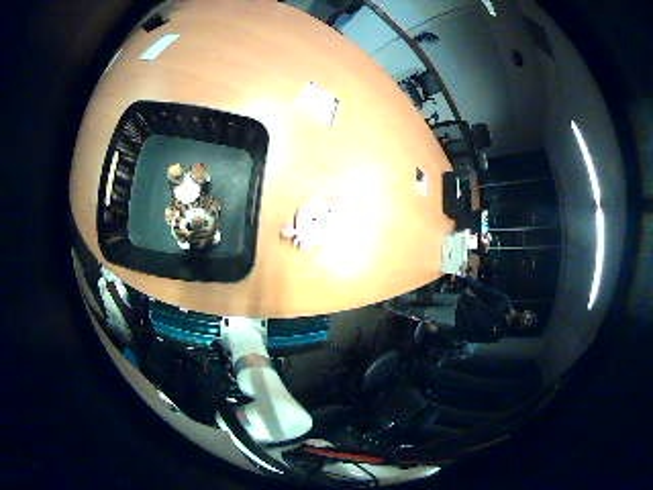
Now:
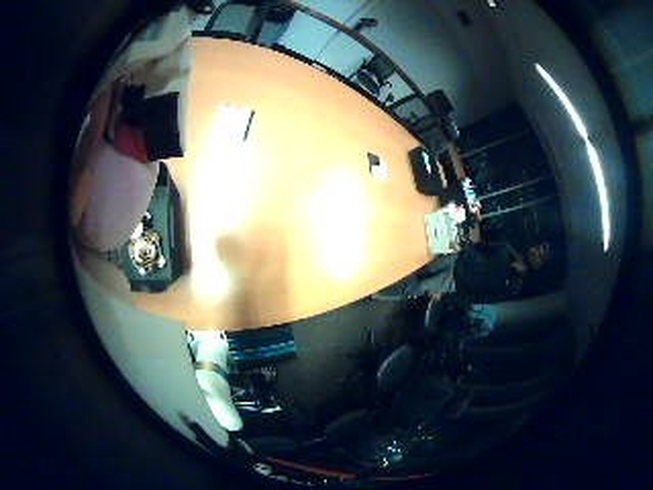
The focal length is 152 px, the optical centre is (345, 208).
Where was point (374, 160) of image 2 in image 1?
[418, 175]
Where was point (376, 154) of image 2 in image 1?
[421, 170]
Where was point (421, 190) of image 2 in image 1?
[445, 212]
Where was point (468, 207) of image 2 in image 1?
[480, 237]
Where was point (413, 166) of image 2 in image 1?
[444, 188]
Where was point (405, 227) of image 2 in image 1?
[428, 243]
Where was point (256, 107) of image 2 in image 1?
[340, 96]
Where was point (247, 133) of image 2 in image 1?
[332, 122]
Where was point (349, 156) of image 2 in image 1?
[399, 166]
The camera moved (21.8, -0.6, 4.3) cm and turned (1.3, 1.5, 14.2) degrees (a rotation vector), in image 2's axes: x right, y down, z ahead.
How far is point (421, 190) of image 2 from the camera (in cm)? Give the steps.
Same point in image 1: (445, 212)
Lens distortion: too large to triangulate
Depth by eye ≈ 118.8 cm
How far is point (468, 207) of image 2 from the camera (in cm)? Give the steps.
Same point in image 1: (480, 237)
Lens distortion: too large to triangulate
Depth by eye ≈ 124.7 cm
